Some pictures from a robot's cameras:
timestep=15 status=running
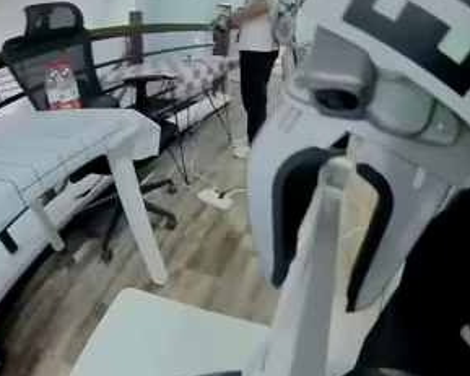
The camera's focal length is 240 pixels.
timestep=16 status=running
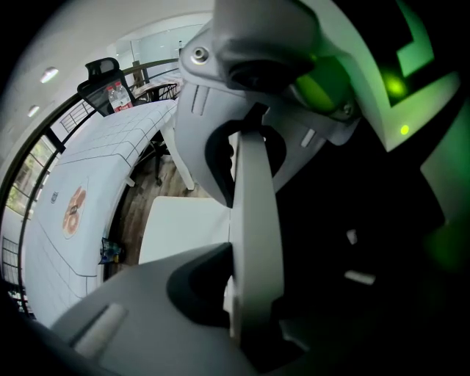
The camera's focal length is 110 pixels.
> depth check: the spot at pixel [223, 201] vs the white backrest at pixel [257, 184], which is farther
the spot at pixel [223, 201]
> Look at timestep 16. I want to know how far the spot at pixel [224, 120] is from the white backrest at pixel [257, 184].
4.8cm
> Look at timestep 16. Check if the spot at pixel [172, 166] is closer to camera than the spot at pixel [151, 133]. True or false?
false
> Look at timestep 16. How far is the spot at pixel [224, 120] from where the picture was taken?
6.6cm
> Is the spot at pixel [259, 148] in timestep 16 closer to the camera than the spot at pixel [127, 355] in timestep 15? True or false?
true
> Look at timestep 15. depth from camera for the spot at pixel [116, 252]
124.1cm
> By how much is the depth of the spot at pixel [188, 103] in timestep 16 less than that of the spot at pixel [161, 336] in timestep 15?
42.3cm
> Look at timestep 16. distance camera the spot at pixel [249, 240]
4.0cm
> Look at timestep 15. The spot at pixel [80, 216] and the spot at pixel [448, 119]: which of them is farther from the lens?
the spot at pixel [80, 216]
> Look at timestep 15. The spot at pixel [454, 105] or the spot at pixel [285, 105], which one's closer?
the spot at pixel [454, 105]
